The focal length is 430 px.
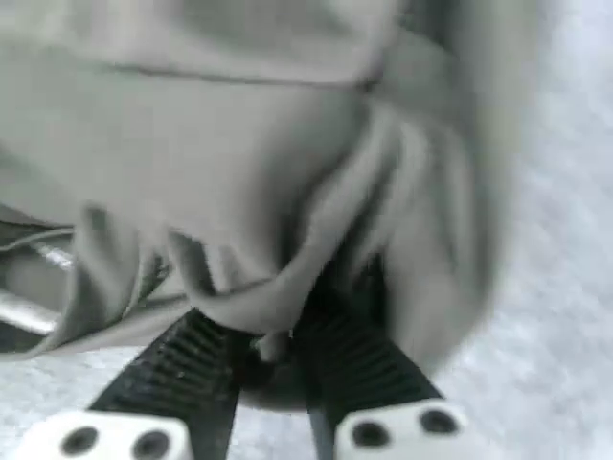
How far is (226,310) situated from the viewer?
0.11 m

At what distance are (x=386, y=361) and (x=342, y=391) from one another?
0.01 metres

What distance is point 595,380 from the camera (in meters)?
0.19

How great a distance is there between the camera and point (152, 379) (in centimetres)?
8.8

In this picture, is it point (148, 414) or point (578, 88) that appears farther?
point (578, 88)

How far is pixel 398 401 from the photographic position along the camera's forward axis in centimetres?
8.4

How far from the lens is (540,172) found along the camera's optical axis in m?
0.14

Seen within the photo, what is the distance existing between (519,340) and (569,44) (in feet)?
0.37

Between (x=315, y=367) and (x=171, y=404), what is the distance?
0.03m

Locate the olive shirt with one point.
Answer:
(287,192)

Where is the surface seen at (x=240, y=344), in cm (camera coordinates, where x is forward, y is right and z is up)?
(10.7, -1.5, -3.0)

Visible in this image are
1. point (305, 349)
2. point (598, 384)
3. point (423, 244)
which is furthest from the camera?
point (598, 384)

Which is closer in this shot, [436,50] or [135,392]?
[135,392]

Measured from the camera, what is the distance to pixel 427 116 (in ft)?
0.39

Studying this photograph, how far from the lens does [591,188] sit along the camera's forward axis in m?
0.14

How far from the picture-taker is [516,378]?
0.19m

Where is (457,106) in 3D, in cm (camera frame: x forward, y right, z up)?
(12.0, 4.3, 3.2)
